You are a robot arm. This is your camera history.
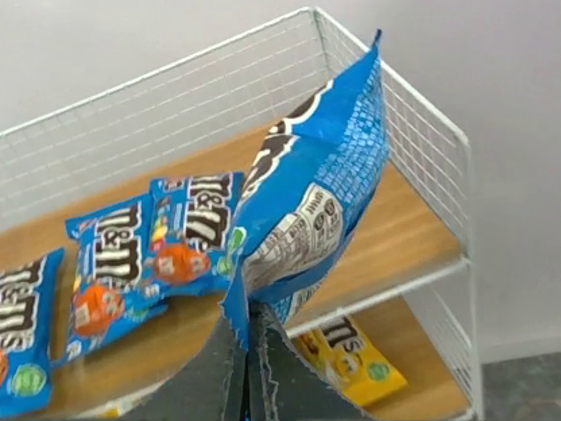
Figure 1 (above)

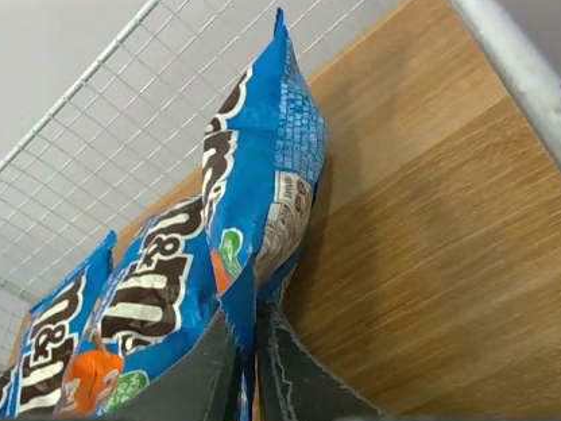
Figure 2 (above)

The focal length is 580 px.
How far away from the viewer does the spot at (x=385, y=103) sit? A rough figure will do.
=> 202 millimetres
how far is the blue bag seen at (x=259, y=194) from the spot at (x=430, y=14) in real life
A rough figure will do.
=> 116 millimetres
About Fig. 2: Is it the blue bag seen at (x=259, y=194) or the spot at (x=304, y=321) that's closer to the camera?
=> The blue bag seen at (x=259, y=194)
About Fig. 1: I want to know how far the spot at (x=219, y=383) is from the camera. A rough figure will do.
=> 89 millimetres
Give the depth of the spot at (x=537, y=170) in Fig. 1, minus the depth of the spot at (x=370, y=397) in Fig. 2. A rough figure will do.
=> 422 millimetres
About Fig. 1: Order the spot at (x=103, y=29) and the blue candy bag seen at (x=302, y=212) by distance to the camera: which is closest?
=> The blue candy bag seen at (x=302, y=212)
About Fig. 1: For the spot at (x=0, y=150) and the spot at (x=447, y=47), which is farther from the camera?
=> The spot at (x=447, y=47)
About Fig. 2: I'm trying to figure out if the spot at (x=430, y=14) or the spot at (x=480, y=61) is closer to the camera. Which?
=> The spot at (x=480, y=61)
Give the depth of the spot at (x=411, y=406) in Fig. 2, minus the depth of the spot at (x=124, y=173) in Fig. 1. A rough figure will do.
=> -325 millimetres
